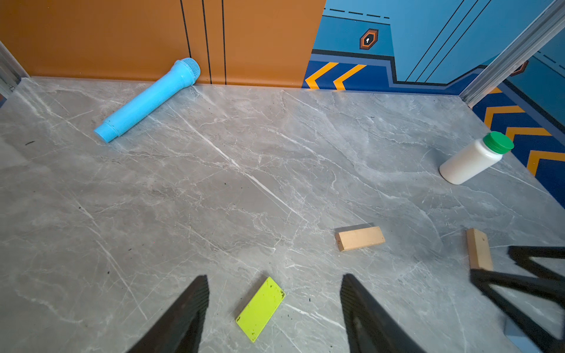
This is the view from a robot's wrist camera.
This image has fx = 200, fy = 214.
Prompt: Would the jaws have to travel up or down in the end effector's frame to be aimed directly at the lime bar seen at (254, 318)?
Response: Move the gripper down.

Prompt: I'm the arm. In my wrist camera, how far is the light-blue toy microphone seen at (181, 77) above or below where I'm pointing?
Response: Move 0.069 m up.

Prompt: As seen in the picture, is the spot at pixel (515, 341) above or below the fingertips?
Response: In the picture, the spot at pixel (515, 341) is below the fingertips.

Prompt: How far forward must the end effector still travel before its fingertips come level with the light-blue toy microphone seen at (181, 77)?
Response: 0.385 m ahead.

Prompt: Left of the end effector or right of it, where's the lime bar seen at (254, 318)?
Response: I'm going with left.

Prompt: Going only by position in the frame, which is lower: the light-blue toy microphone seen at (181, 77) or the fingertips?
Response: In the frame, the fingertips appear lower than the light-blue toy microphone seen at (181, 77).

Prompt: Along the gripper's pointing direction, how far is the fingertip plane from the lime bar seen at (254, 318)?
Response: About 0.076 m.

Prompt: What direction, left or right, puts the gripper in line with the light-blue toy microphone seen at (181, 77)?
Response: Left, as far as I can tell.

